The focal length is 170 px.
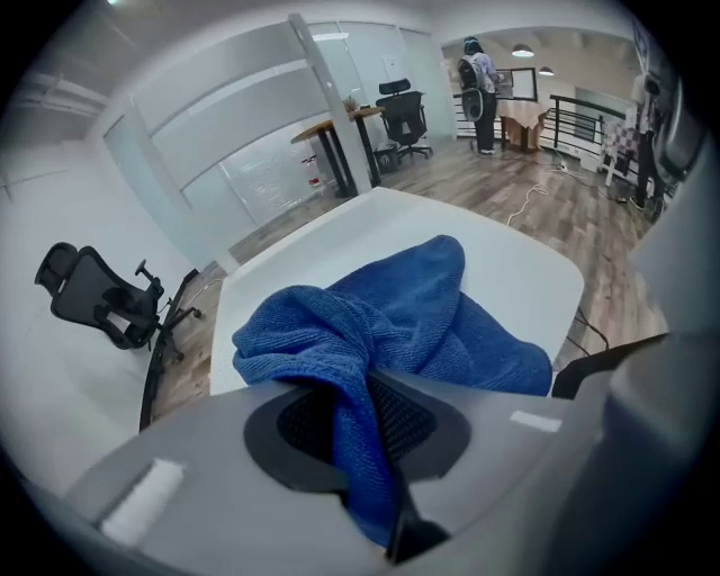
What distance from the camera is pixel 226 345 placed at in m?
0.179

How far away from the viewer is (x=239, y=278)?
0.925 feet

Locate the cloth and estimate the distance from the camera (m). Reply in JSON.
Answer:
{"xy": [415, 303], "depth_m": 0.133}

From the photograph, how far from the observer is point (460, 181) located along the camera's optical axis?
1.238 metres

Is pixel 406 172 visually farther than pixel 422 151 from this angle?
No

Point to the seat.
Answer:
(518, 260)

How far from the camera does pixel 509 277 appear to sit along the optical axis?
0.128m

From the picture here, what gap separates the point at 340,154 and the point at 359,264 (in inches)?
86.30

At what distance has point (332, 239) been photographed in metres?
0.260

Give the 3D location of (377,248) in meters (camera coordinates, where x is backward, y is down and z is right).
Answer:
(-0.212, -0.047, 0.028)

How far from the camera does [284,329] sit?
0.355 ft

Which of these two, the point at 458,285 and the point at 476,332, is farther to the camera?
the point at 458,285

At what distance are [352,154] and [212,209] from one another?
237.2 cm

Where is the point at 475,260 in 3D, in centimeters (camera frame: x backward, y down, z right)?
(-15.3, -2.5, 12.4)

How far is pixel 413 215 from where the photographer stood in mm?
238

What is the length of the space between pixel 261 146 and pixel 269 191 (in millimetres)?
587

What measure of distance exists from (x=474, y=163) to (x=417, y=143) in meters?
1.070

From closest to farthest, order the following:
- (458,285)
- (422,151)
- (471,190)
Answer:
(458,285) → (471,190) → (422,151)

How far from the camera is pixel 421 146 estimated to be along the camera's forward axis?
6.773 ft
